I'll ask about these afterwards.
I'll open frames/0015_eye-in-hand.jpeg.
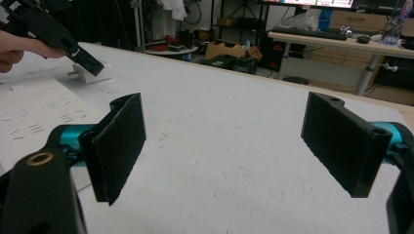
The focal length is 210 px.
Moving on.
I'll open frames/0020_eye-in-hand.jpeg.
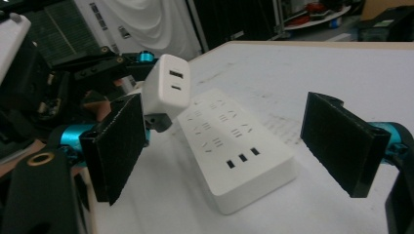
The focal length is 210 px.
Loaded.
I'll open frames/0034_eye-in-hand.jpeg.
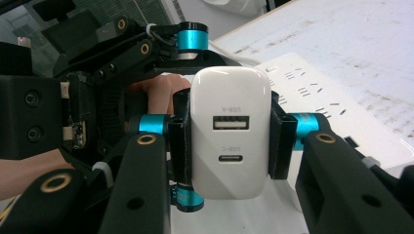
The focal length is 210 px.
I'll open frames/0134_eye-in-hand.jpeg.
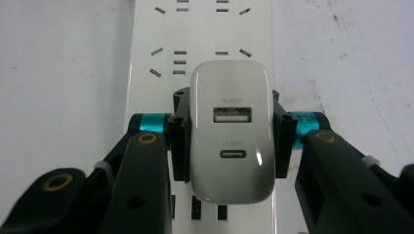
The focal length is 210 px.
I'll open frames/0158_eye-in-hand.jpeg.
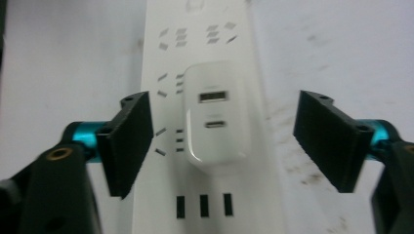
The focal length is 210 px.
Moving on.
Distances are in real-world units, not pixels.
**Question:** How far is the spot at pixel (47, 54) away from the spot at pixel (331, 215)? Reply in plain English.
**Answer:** About 28.8 centimeters, straight-line.

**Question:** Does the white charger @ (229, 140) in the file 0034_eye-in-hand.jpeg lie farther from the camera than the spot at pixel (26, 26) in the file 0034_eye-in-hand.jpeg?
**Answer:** No

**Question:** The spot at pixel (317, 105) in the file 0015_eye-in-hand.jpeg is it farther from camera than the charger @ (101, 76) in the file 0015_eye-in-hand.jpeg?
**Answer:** No

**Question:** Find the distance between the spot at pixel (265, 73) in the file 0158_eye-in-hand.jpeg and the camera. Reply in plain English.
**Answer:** Roughly 18.5 centimeters.

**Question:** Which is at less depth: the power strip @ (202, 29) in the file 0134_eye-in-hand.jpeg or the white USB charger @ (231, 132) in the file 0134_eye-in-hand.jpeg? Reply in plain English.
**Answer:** The white USB charger sits closer.

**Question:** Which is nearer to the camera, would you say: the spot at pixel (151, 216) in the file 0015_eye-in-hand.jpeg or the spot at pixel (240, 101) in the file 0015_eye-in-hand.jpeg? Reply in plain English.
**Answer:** The spot at pixel (151, 216) in the file 0015_eye-in-hand.jpeg is closer to the camera.

